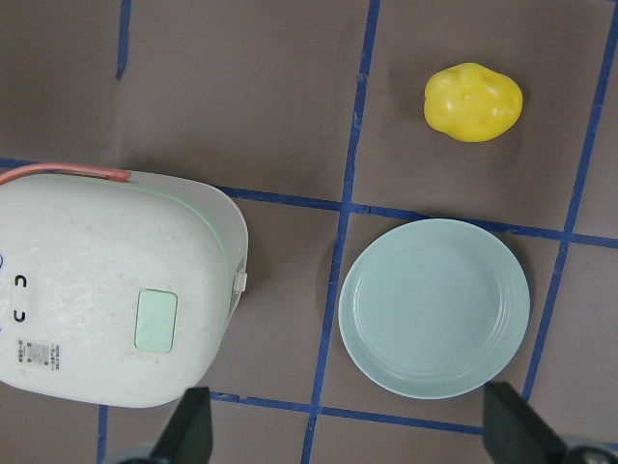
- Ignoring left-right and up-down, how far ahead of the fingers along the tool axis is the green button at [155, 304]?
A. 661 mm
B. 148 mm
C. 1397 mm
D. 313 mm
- B
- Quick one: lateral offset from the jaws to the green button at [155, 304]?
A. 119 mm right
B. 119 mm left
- B
